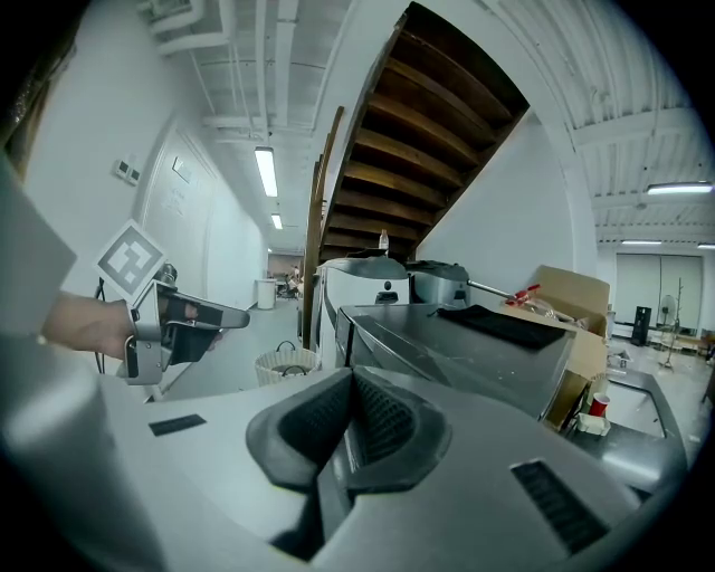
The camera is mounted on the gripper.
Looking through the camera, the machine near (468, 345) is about 0.27 m away.
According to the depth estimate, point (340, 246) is 1.95 m from the camera.
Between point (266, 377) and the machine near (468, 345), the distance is 1.00 m.
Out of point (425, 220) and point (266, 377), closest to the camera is point (266, 377).
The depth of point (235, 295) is 2.63 m.
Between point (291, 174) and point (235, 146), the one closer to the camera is point (235, 146).
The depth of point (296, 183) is 2.61 m.
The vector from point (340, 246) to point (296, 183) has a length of 1.68 m.
